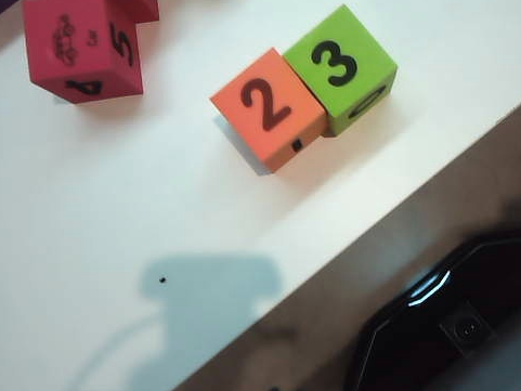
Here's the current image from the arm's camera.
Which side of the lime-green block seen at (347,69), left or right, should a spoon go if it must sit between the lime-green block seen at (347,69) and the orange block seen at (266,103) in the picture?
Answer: Left
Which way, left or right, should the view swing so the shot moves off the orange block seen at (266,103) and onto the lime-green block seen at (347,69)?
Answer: Right
